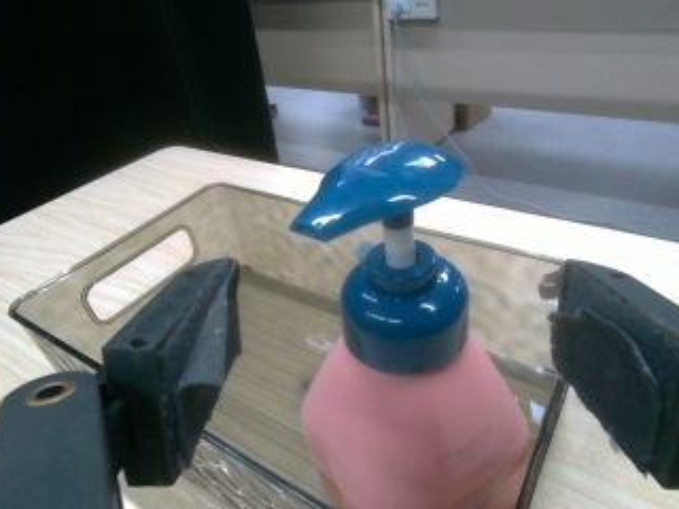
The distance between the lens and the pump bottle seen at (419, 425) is 12.9 centimeters.
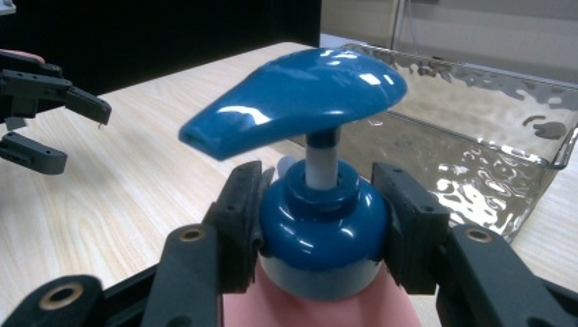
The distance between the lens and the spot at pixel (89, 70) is 92.2 centimeters.
